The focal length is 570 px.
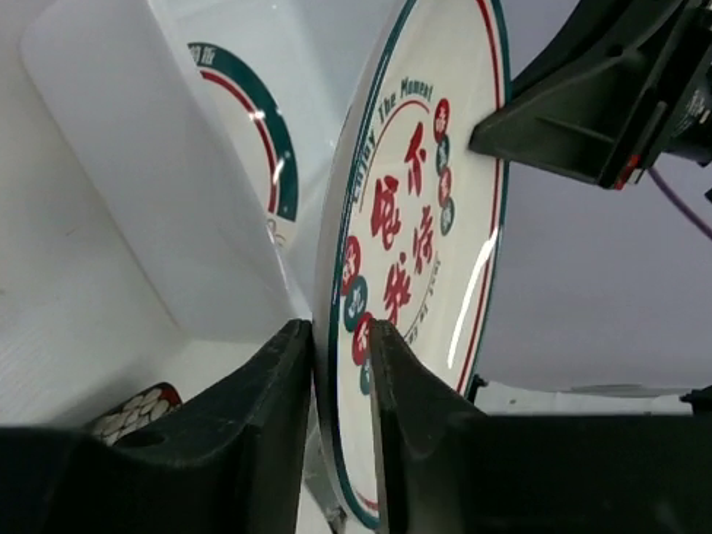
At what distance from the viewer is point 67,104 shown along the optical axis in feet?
1.184

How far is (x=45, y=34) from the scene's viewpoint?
0.341 m

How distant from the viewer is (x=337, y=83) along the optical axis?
0.691 metres

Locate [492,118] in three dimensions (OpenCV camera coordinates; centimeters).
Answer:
(6.3, -6.8, 26.1)

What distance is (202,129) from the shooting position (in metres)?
0.306

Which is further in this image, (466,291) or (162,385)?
(162,385)

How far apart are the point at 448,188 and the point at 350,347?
4.43 inches

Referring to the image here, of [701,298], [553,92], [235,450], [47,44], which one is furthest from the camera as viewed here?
[701,298]

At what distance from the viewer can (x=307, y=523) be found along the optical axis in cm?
57.0

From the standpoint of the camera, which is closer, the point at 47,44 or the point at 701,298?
the point at 47,44

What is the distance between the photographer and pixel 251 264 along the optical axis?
0.351m

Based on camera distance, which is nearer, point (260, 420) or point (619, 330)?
point (260, 420)

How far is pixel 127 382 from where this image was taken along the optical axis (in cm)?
40.9

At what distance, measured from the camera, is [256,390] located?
0.310ft

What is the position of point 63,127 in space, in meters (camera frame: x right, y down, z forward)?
(-0.193, -0.092, 0.375)

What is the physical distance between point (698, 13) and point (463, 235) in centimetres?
15.1

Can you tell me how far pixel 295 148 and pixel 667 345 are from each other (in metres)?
0.600

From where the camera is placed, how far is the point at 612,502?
0.104 feet

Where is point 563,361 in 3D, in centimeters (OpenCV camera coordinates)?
(32.6, 14.8, 89.0)

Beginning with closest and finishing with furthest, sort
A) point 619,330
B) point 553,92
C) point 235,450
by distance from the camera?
point 235,450 → point 553,92 → point 619,330

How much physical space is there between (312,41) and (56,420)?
0.498 meters

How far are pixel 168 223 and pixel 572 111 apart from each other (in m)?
0.251

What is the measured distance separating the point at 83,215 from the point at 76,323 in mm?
74
